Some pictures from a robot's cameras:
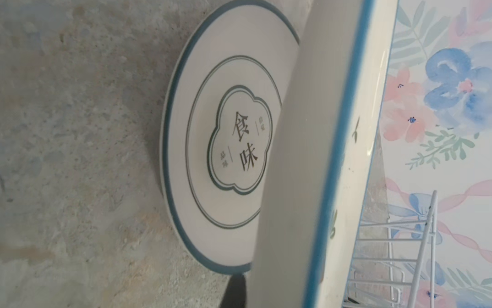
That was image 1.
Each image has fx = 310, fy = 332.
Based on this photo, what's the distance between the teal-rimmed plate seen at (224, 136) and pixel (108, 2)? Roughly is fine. 11 centimeters
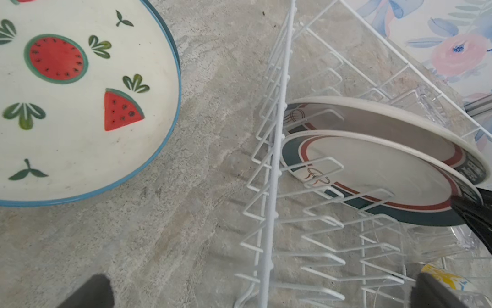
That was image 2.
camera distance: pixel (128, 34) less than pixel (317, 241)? yes
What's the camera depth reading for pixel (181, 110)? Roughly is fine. 31 centimeters
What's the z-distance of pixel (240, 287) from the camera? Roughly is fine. 29 centimeters
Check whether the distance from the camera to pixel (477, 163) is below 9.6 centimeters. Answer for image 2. no
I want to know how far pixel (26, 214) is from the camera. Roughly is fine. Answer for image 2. 22 centimeters
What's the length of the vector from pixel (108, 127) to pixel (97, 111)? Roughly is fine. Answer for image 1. 1 centimeter
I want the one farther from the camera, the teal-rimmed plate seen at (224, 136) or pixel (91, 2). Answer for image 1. the teal-rimmed plate seen at (224, 136)
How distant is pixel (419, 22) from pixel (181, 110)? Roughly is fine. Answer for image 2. 59 centimeters
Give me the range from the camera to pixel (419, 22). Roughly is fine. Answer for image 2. 62 centimeters
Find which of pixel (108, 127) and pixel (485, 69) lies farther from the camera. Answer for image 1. pixel (485, 69)
